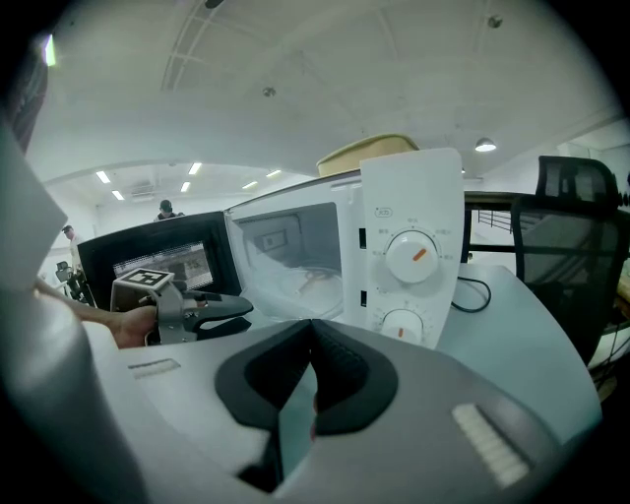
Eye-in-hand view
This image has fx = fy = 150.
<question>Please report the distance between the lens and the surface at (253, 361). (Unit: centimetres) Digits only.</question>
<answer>5.5</answer>
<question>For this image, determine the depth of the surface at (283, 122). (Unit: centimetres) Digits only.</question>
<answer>230.8</answer>
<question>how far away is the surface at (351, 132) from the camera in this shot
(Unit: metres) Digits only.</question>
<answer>3.002</answer>
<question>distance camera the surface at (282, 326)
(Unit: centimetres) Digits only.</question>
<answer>8.9</answer>
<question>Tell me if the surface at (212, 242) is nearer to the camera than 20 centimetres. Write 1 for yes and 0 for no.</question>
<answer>0</answer>
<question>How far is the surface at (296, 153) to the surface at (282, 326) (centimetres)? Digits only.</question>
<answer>365.2</answer>
